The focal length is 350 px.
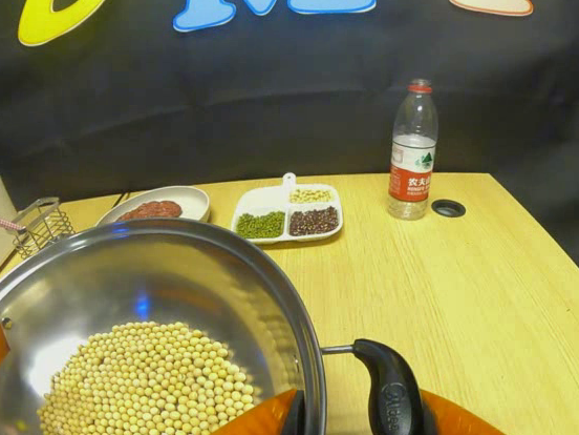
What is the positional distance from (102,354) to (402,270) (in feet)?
1.073

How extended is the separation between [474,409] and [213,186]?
60.0 centimetres

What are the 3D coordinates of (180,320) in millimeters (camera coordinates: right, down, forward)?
(-81, 81, 225)

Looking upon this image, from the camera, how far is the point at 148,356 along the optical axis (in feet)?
0.657

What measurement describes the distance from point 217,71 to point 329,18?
0.714ft

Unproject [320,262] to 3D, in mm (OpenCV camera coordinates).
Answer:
(38, 62, 408)

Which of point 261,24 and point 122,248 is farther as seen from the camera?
point 261,24

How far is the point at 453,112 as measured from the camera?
53.1 cm

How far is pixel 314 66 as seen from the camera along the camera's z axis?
527 mm

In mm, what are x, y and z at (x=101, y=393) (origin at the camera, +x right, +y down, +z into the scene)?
(-136, 125, 173)

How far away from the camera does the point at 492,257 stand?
36.8cm

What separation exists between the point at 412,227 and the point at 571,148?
1.404ft

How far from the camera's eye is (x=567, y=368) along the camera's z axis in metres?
0.203

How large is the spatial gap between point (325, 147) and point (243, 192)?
0.176 m

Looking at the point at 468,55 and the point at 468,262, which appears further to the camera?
the point at 468,55

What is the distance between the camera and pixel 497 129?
1.734 ft

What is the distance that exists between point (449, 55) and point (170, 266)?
559 millimetres

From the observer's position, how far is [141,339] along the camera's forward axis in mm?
214

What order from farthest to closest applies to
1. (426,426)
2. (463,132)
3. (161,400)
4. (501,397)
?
1. (463,132)
2. (501,397)
3. (161,400)
4. (426,426)

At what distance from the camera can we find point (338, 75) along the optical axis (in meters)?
0.531

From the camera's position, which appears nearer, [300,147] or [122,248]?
[122,248]

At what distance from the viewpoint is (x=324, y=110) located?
570 mm

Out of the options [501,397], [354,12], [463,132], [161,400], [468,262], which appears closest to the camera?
[161,400]
